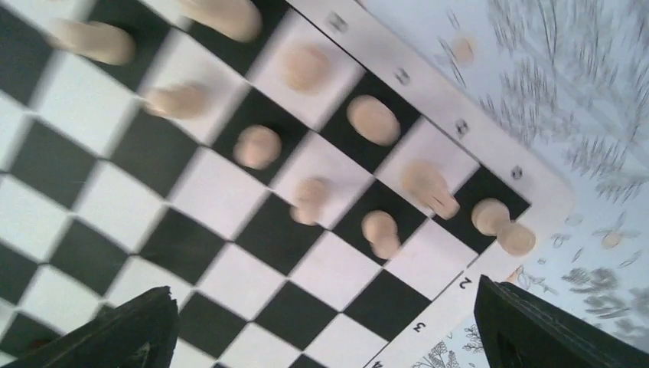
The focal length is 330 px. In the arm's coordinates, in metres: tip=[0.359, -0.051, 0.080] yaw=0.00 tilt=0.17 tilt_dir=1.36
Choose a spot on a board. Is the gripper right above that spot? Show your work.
Board: pixel (138, 212)
Going straight down, the gripper lands at: (329, 212)
Error right in the picture ~ -0.099 m
Error up in the picture ~ 0.002 m
Picture right, in the arm's axes = (cos(yaw), sin(yaw)) = (cos(0.00), sin(0.00)) = (1.000, 0.000)
Picture up, in the arm's axes = (-sin(yaw), cos(yaw)) = (0.000, 1.000)
Move = error right * picture right + error up * picture up = -0.099 * (1.000, 0.000) + 0.002 * (0.000, 1.000) = (-0.099, 0.002) m
Target = tip + move = (0.359, -0.051) + (-0.099, 0.002) = (0.260, -0.049) m
Length of the move = sqrt((-0.099)**2 + 0.002**2) = 0.099 m
Lined up (within 0.02 m)? 0.099 >= 0.02, so no
